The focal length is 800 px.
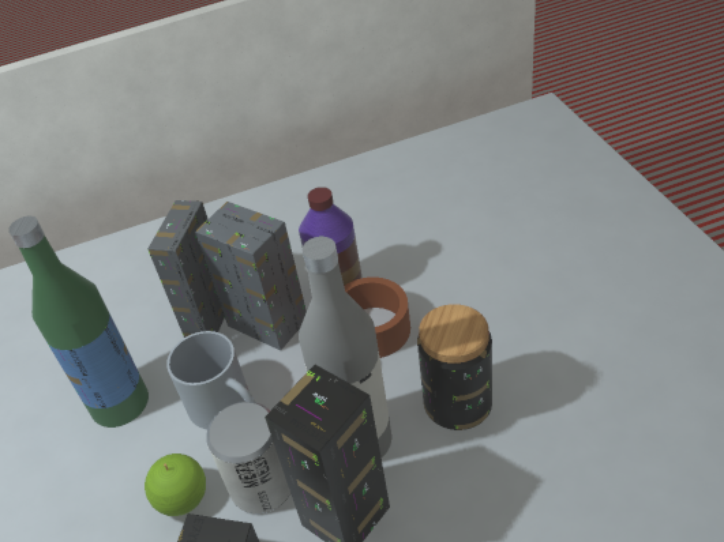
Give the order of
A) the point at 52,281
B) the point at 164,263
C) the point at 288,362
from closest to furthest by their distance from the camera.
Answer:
the point at 52,281
the point at 164,263
the point at 288,362

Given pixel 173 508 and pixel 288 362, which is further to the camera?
pixel 288 362

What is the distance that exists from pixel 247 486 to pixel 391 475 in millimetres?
162

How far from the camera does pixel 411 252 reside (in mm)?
1122

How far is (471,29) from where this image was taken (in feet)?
4.340

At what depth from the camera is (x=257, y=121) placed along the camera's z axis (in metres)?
1.292

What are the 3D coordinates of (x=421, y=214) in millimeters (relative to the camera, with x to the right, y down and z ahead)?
(87, -83, 1176)

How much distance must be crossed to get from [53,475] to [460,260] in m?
0.588

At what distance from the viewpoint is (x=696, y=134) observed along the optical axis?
8.435 ft

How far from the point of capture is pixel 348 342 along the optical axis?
753mm

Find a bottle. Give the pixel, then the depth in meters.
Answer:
[81, 331], 0.845 meters

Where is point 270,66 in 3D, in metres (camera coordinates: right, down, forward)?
(-0.143, -0.322, 1.236)

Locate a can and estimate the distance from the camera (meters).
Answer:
(247,458), 0.785 meters

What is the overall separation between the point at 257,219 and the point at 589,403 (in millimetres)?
434

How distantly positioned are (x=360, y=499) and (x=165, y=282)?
36.6 cm

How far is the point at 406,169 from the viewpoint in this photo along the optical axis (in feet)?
4.120

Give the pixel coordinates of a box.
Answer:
[254,274]

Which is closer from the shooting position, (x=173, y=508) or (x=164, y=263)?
(x=173, y=508)

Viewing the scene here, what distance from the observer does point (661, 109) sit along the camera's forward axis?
105.59 inches

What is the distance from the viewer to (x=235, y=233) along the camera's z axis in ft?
3.041

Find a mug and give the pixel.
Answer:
[203, 365]
